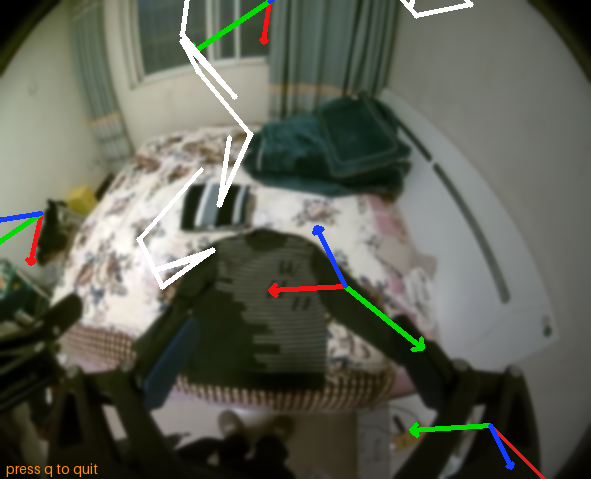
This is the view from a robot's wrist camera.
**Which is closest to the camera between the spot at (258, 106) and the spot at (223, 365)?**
Closer: the spot at (223, 365)

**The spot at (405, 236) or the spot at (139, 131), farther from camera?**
The spot at (139, 131).

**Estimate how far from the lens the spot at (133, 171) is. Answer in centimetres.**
The camera is 117.8 centimetres from the spot at (133, 171).

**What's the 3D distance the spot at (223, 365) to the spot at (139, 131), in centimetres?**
roughly 236.0 centimetres

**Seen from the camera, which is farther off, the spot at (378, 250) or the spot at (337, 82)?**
Looks like the spot at (337, 82).

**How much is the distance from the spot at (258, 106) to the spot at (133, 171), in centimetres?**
~111.6 centimetres

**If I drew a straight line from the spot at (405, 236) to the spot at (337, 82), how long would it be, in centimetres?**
127.0 centimetres

